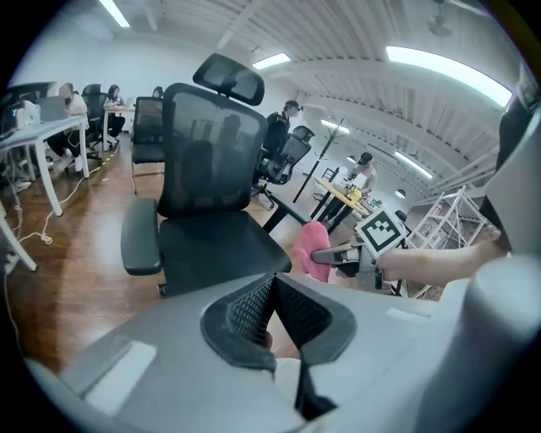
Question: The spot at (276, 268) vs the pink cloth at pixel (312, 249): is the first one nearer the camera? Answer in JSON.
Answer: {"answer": false}

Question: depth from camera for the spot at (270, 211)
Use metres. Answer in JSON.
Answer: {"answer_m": 1.895}

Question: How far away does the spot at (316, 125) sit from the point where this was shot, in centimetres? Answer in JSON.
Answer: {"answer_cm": 401.5}

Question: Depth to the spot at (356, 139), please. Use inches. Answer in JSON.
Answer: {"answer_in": 163.3}

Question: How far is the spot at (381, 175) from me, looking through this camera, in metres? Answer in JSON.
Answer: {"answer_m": 3.952}

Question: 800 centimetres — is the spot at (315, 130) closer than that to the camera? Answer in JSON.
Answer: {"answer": true}

